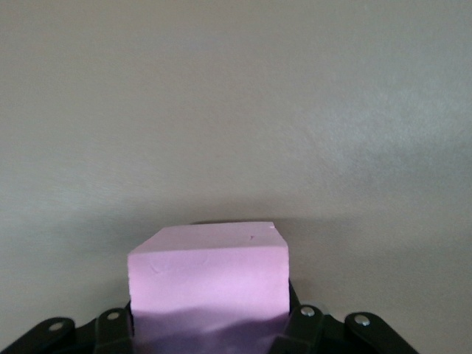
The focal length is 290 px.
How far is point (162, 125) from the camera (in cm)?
18.7
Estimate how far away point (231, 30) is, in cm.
18.3
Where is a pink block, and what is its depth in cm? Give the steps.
Location: (209, 284)
Endpoints: (130, 290), (288, 287)
Size in the image = √((288 - 130)² + (290 - 287)²) = 158 px
Physical size ≈ 6.1 cm
Depth = focal length · physical size / size in the image = 290 · 6.1 / 158 = 11.2 cm
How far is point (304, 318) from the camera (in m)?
0.109
